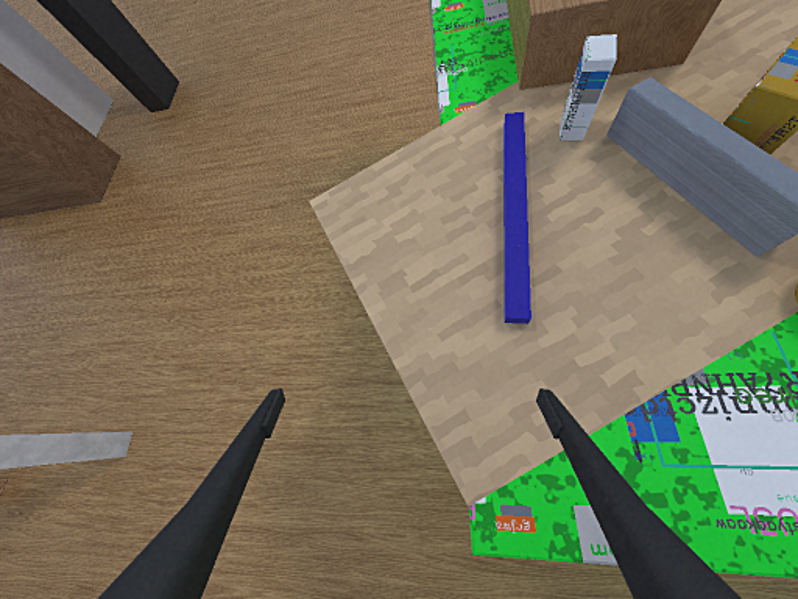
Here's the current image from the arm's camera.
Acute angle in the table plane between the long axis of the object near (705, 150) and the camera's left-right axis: 63°
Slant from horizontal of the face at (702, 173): 90°
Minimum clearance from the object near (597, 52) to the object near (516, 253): 31 mm
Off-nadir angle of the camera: 24°
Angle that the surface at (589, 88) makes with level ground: 90°
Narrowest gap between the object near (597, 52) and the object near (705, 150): 19 mm
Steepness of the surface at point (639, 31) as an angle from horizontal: 90°
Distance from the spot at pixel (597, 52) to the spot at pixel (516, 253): 152 mm
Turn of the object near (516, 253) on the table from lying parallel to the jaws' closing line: 83°
